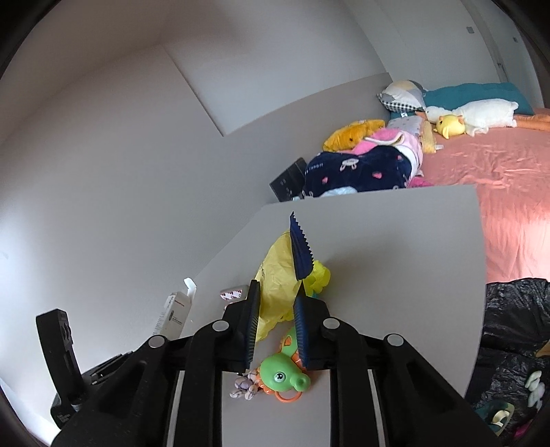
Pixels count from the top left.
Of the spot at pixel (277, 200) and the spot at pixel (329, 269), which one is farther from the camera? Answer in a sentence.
As for the spot at pixel (329, 269) and the spot at pixel (277, 200), the farther away is the spot at pixel (277, 200).
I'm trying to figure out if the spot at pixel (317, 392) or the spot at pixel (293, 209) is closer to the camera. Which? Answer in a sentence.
Weighing the spot at pixel (317, 392) against the spot at pixel (293, 209) for camera distance, the nearer is the spot at pixel (317, 392).
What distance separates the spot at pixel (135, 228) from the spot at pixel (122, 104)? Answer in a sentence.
A straight line from the spot at pixel (135, 228) to the spot at pixel (122, 104) would be 285 millimetres long.
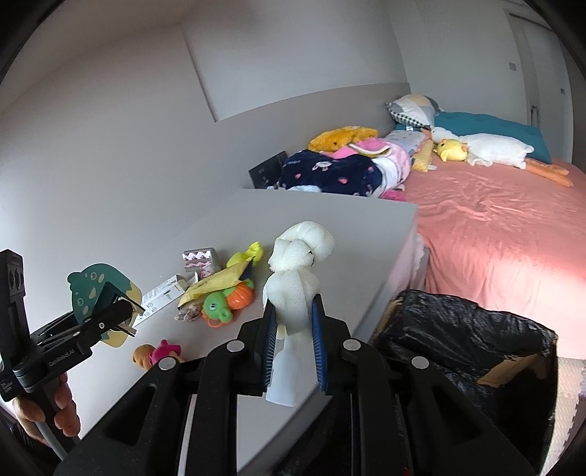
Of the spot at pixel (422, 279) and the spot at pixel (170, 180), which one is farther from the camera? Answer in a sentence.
As for the spot at pixel (170, 180) and the spot at pixel (422, 279), the farther away is the spot at pixel (422, 279).
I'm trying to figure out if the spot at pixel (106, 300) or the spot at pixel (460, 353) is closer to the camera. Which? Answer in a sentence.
Weighing the spot at pixel (106, 300) against the spot at pixel (460, 353) for camera distance, the nearer is the spot at pixel (106, 300).
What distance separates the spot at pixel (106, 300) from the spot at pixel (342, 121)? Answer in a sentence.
A straight line from the spot at pixel (106, 300) to the spot at pixel (342, 121) would be 1143 millimetres long.
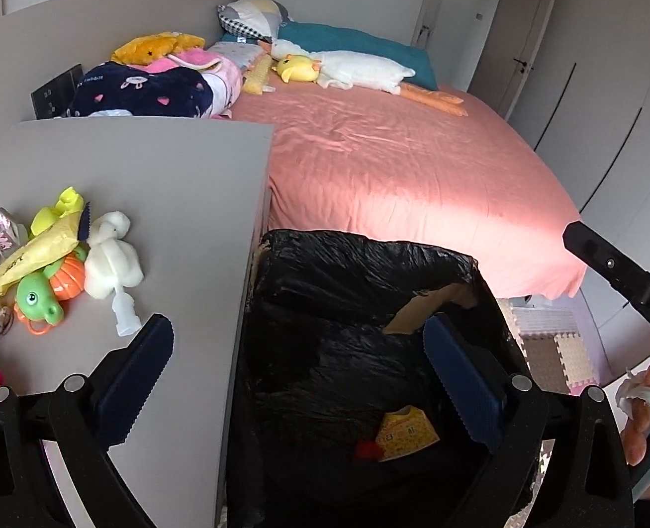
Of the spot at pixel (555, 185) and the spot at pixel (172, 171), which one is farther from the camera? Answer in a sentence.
As for the spot at pixel (172, 171) and the spot at pixel (555, 185), the farther away is the spot at pixel (555, 185).
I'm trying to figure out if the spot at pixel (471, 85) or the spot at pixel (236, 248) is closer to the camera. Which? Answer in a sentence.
Weighing the spot at pixel (471, 85) against the spot at pixel (236, 248) for camera distance, the nearer is the spot at pixel (236, 248).
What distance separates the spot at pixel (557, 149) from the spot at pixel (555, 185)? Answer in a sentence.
A straight line from the spot at pixel (557, 149) to the spot at pixel (555, 185) would be 930 millimetres long.
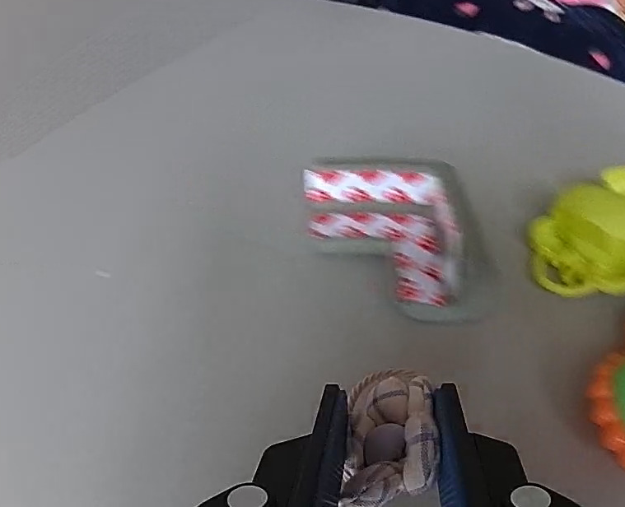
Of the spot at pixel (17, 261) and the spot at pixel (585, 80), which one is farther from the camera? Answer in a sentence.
As for the spot at pixel (585, 80) and the spot at pixel (17, 261), the farther away is the spot at pixel (585, 80).
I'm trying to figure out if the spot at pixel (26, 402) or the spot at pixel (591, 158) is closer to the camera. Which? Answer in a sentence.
Weighing the spot at pixel (26, 402) against the spot at pixel (591, 158) for camera distance, the nearer is the spot at pixel (26, 402).
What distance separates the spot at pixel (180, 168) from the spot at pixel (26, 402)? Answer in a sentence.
A straight line from the spot at pixel (180, 168) to the spot at pixel (26, 402) would be 136 millimetres long.
